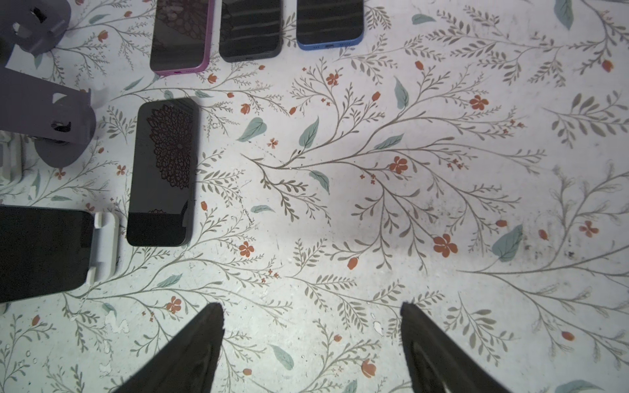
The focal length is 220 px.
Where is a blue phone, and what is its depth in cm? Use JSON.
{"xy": [330, 21], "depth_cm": 22.9}
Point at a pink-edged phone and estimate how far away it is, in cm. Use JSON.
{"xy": [184, 18], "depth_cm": 25.6}
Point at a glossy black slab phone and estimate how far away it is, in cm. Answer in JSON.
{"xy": [57, 262], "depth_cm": 19.8}
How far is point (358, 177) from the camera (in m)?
0.208
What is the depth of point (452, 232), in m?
0.190
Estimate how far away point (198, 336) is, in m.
0.075
